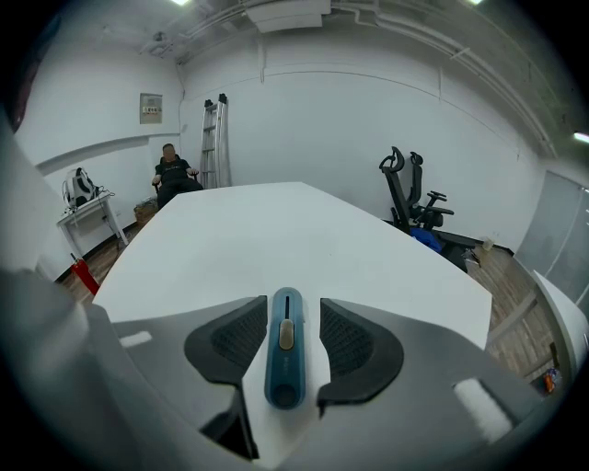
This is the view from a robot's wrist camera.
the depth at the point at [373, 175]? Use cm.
661.6 cm

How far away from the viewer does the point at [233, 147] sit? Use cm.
743.8 cm

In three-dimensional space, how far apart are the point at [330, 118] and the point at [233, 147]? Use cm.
582.4 cm

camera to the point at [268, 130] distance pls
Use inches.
259.5 in

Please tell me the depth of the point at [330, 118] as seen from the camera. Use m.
5.668 m

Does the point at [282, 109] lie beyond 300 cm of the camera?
yep

